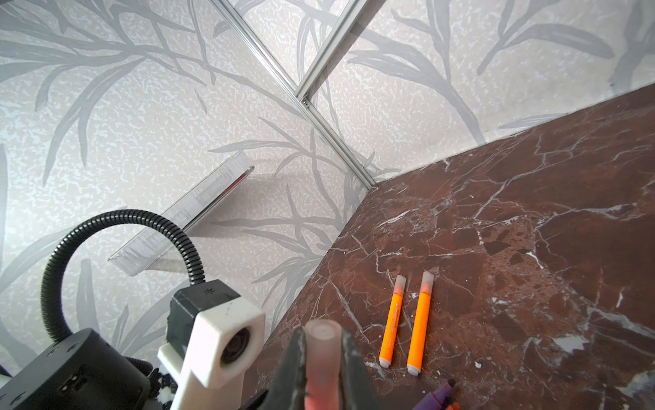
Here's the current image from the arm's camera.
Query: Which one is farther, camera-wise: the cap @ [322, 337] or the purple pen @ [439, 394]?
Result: purple pen
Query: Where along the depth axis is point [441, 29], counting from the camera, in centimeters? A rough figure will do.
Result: 45
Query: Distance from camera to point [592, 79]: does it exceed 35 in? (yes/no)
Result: no
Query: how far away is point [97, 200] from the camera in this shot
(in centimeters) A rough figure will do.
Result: 55
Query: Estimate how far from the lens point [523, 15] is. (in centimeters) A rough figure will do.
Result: 37
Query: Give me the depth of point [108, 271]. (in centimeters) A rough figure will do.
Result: 54
